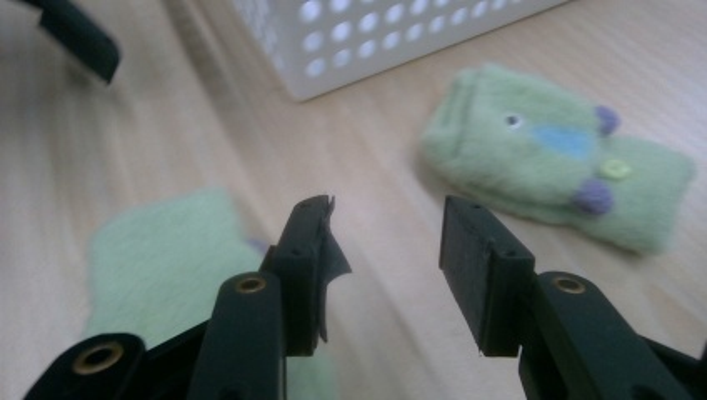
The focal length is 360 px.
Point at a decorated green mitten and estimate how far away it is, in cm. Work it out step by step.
Position in the image: (519, 145)
Opposite edges: (436, 111), (675, 205)
Span in the image = √((675 - 436)² + (205 - 111)²) = 257 px
Real span ≈ 11.3 cm
Distance = focal length × real span / span in the image = 360 × 11.3 / 257 = 15.8 cm
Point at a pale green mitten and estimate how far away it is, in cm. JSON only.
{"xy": [170, 249], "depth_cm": 15.8}
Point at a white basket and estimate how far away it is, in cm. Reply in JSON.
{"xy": [332, 40], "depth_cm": 17.5}
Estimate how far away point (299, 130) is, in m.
0.192
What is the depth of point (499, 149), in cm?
15.5
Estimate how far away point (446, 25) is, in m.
0.206
